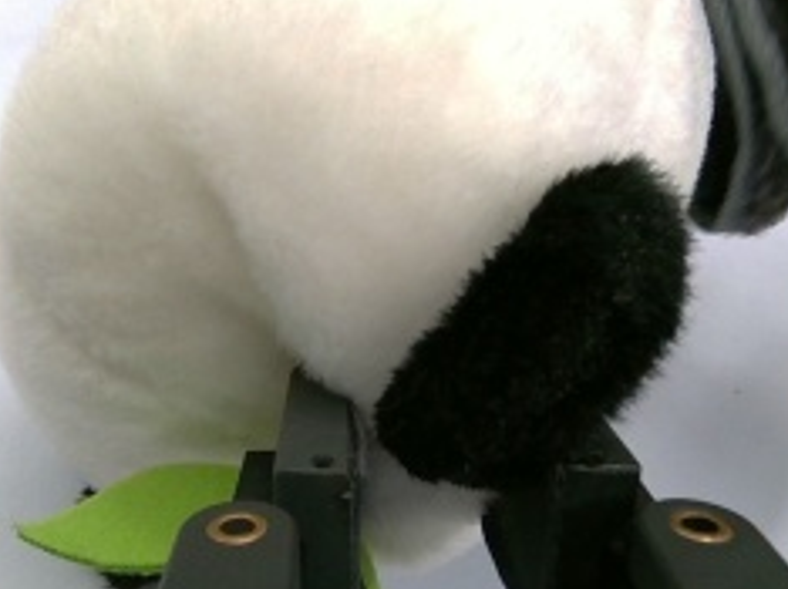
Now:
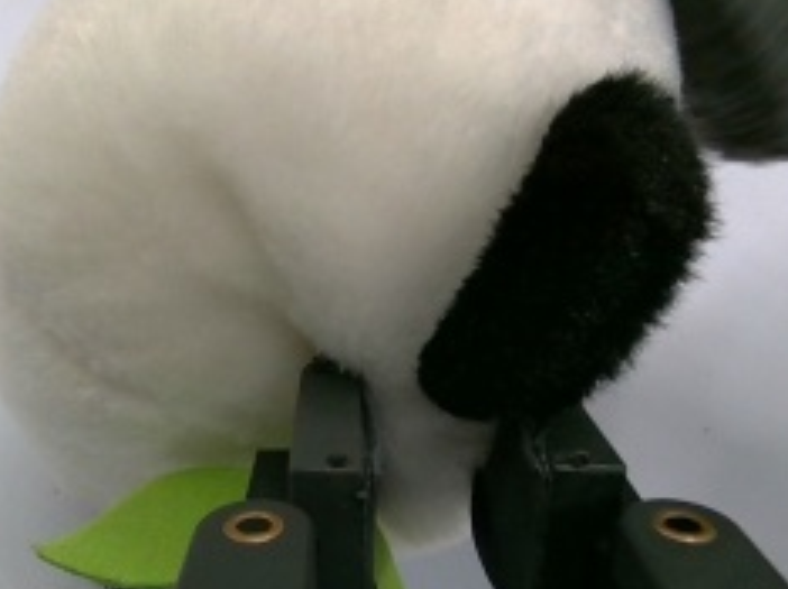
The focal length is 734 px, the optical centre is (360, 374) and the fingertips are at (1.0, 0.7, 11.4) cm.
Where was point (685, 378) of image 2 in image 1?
[715, 346]
